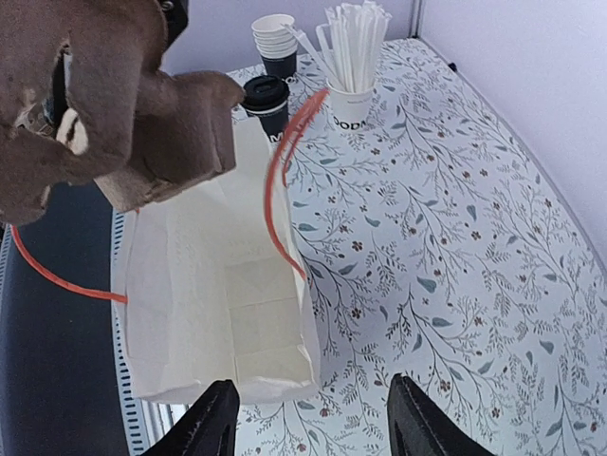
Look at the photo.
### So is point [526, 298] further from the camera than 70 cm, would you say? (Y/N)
N

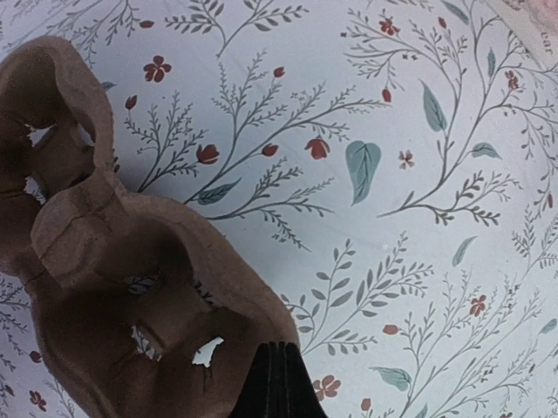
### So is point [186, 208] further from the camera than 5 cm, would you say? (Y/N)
Y

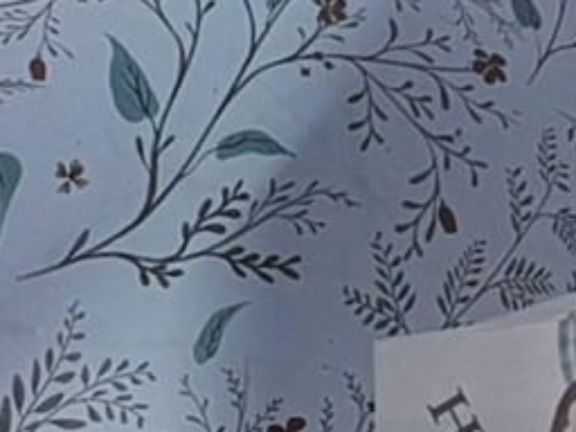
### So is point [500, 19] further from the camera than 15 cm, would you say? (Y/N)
Y

